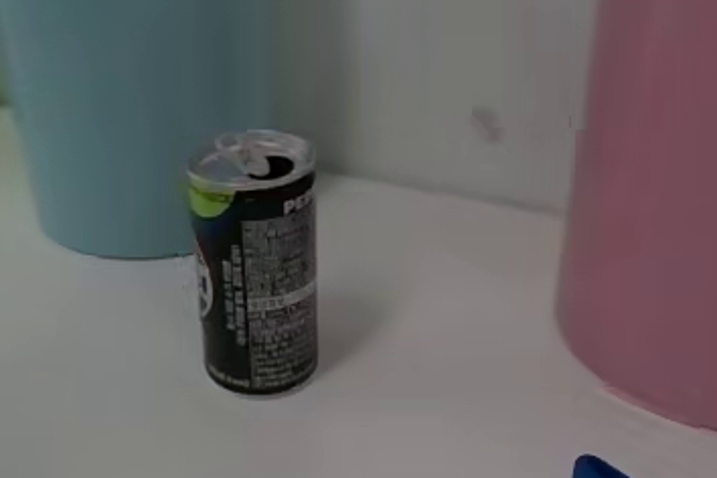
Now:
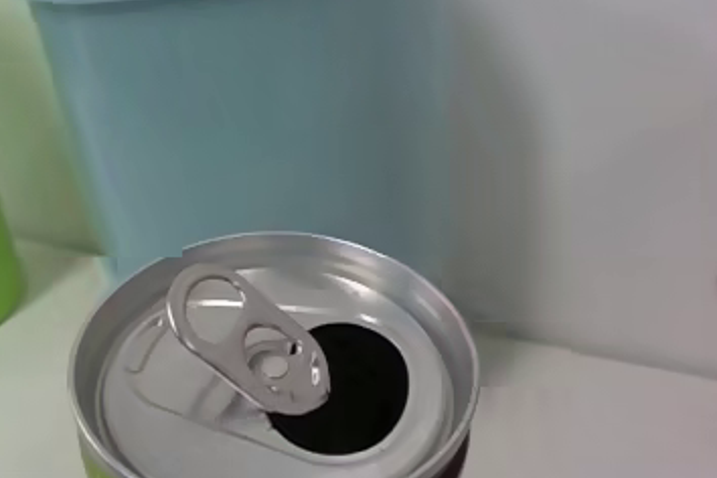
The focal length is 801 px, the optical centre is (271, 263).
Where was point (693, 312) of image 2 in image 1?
[461, 145]
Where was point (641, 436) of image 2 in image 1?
[408, 228]
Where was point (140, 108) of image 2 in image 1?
out of view
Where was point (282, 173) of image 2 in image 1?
out of view
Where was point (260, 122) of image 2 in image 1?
out of view
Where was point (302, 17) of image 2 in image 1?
out of view
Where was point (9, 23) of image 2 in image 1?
out of view
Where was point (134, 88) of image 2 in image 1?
out of view
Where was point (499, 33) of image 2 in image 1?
out of view
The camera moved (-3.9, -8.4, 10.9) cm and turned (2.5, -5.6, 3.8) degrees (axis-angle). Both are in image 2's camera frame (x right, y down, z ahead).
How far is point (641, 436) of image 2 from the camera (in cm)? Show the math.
Same point in image 1: (408, 228)
Lens distortion: small
Without the rotation = (408, 228) rotated by (-2.5, 5.6, -3.8) degrees = (488, 251)
Disparity in y = 251 - 436 = -185 px
Pixels from centre = 251 - 263 = -12 px
Depth = (focal length · move down - pixels from centre · move ahead) / disparity = (801 · (-8.4) - (-12) · 10.9) / (-185) = (-6728.4 - (-130.8)) / (-185) = -6597.6 / (-185) = 35.7 cm
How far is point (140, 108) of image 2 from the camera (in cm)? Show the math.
Same point in image 1: out of view, so can't triangulate
Depth ≈ 26.2 cm
